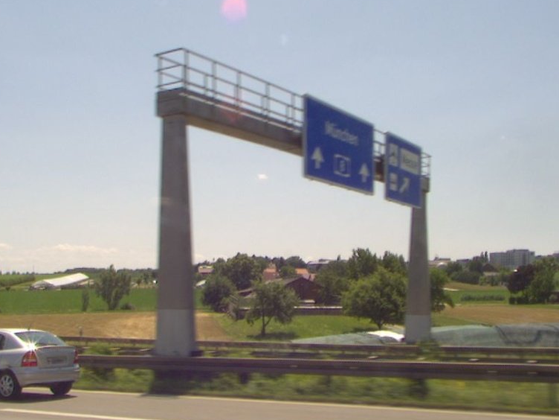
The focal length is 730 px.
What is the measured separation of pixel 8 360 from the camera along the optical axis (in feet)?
46.9

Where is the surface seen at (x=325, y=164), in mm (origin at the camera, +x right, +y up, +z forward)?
(1458, 1397, 24526)

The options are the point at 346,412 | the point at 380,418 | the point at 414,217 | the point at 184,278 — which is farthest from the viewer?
the point at 414,217

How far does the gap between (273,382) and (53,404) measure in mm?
4796

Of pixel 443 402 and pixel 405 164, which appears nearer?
pixel 443 402

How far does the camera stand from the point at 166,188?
1910 centimetres

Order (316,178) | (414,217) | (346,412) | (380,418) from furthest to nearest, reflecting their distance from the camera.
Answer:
1. (414,217)
2. (316,178)
3. (346,412)
4. (380,418)

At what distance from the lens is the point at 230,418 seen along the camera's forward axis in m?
11.7

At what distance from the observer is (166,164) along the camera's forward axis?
62.8 ft

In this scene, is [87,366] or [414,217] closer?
[87,366]

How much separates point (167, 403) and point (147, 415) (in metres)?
2.02

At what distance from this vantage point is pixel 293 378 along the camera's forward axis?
58.6 ft

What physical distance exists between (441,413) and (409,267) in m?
21.5

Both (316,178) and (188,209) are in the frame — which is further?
(316,178)

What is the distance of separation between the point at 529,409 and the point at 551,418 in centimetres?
64

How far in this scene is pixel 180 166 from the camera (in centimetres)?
1891

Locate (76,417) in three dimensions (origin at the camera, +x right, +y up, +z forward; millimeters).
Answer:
(-3385, -3295, 11700)

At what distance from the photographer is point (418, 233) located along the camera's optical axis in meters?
33.6

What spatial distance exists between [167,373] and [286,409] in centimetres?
467

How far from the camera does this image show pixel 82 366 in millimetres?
14156

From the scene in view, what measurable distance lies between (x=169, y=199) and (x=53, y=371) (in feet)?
20.9

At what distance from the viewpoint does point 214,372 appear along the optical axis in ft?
52.0

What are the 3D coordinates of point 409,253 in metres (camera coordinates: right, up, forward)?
(5.83, -1.91, 33.63)
